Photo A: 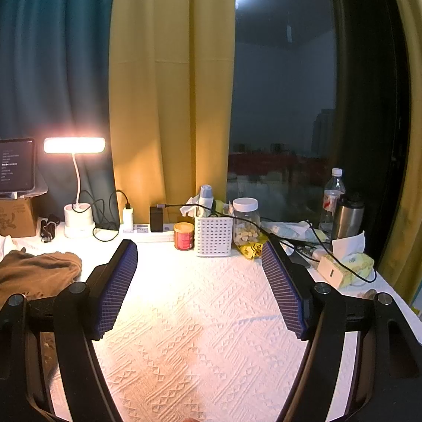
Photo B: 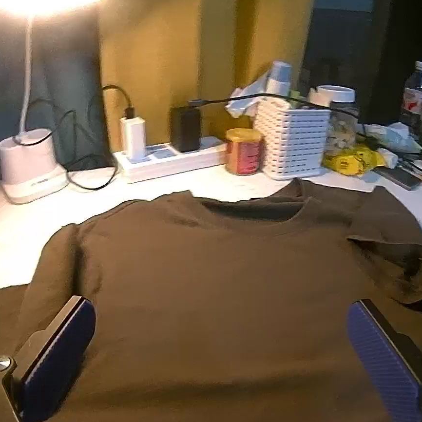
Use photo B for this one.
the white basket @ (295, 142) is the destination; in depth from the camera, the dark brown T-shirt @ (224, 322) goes farther
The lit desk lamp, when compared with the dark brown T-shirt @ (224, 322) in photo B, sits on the left.
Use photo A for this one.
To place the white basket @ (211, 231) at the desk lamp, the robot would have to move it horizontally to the left in the image.
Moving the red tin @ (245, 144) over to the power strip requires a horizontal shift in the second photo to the left.
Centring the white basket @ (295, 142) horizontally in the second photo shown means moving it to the left.
